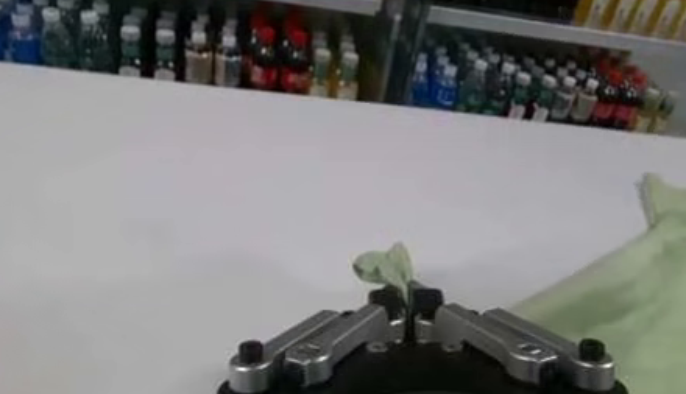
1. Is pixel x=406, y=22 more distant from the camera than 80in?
No.
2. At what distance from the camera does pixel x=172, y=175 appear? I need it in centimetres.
That's 38.6cm.
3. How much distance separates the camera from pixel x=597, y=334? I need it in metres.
Approximately 0.330m.
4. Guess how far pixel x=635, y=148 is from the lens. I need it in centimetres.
Maybe 57.4cm.
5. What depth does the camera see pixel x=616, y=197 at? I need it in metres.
About 0.480m.
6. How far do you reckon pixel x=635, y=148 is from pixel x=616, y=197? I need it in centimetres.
My estimate is 13.4cm.
